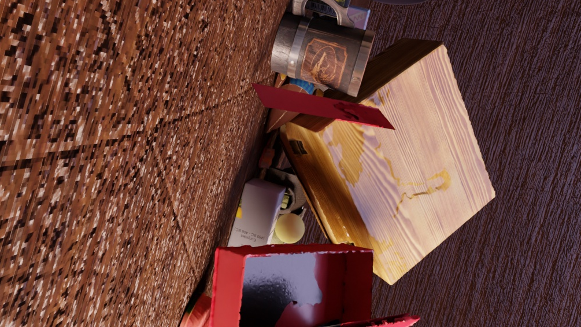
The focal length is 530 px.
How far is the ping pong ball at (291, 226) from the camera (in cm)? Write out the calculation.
Endpoints: (274, 228), (305, 228)
Actual size ≈ 4.1 cm
Size in pixels = 305 - 274 = 31 px
Depth = focal length × actual size / size in pixels = 530 × 4.1 / 31 = 70.1 cm
